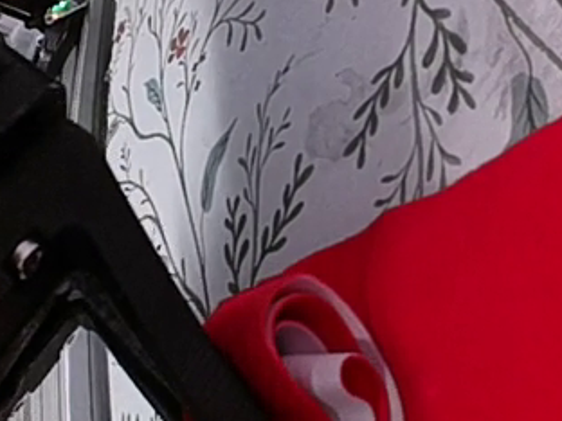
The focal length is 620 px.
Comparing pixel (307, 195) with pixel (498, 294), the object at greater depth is pixel (307, 195).
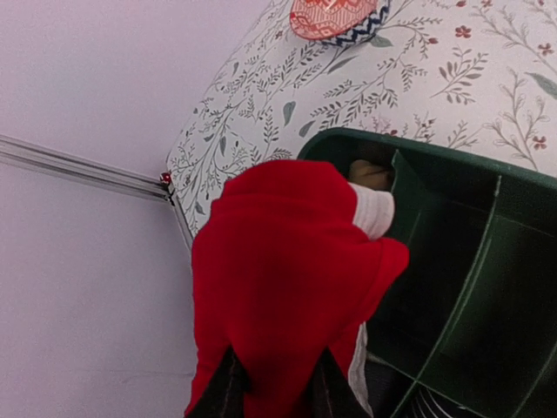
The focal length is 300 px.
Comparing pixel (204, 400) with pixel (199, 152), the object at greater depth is pixel (199, 152).
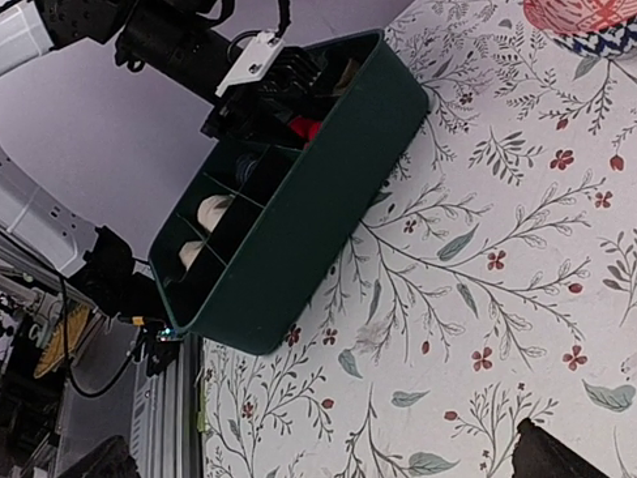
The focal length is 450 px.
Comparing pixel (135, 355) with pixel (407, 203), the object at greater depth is pixel (135, 355).
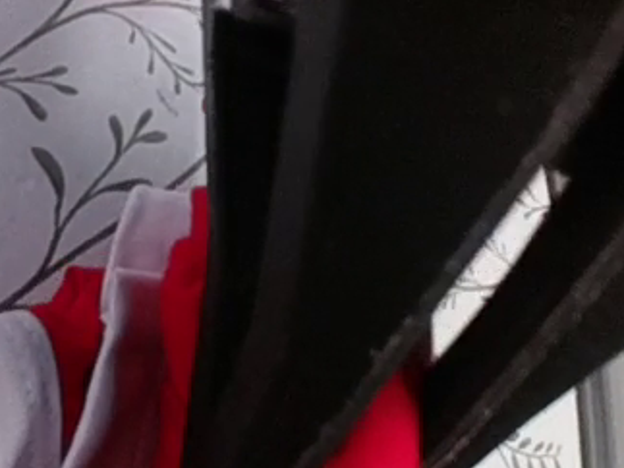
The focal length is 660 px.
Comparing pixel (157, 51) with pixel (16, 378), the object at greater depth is pixel (157, 51).
